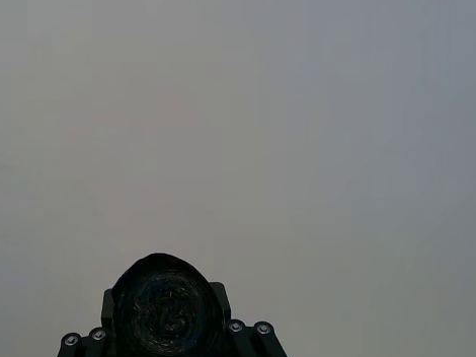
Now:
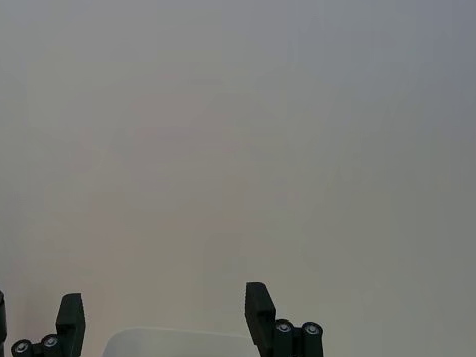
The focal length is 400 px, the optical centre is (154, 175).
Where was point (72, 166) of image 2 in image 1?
[131, 255]
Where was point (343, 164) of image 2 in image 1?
[394, 275]
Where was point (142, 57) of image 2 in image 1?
[203, 163]
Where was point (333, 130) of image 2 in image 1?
[383, 241]
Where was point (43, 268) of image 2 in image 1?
hidden
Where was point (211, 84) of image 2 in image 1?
[265, 191]
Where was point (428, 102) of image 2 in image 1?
out of view
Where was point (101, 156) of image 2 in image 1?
[159, 248]
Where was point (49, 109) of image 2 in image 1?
[114, 202]
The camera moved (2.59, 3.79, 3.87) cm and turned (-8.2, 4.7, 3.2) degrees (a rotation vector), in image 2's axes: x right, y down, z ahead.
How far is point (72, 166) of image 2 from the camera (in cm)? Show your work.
Same point in image 1: (131, 255)
Lens distortion: small
Corrected for the turn = (131, 255) rotated by (8.2, -4.7, -3.2) degrees = (101, 199)
Parallax in y = 199 − 166 = 33 px
Pixels from centre = 199 − 175 = 24 px
Depth = (focal length × move down − pixels from centre × move ahead) ÷ parallax = (400 × 3.79 − 24 × 3.87) ÷ 33 = (1516 − 92.88) ÷ 33 = 1423.12 ÷ 33 = 43.1 cm
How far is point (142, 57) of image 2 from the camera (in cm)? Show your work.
Same point in image 1: (203, 163)
Lens distortion: small
Corrected for the turn = (203, 163) rotated by (8.2, -4.7, -3.2) degrees = (168, 103)
Parallax in y = 103 − 57 = 46 px
Pixels from centre = 103 − 175 = -72 px
Depth = (focal length × move down − pixels from centre × move ahead) ÷ parallax = (400 × 3.79 − (-72) × 3.87) ÷ 46 = (1516 − (-278.64)) ÷ 46 = 1794.64 ÷ 46 = 39.0 cm
